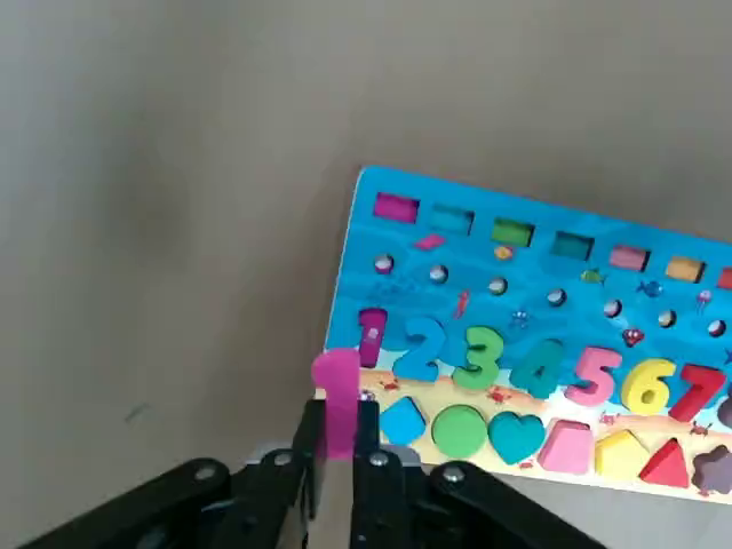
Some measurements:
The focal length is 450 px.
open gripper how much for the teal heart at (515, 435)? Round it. 3 centimeters
